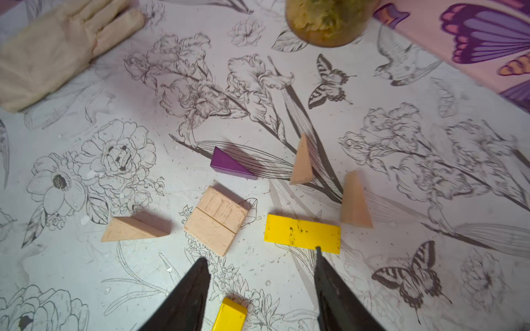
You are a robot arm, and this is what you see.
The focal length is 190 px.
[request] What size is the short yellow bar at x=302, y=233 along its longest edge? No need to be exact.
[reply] 9 cm
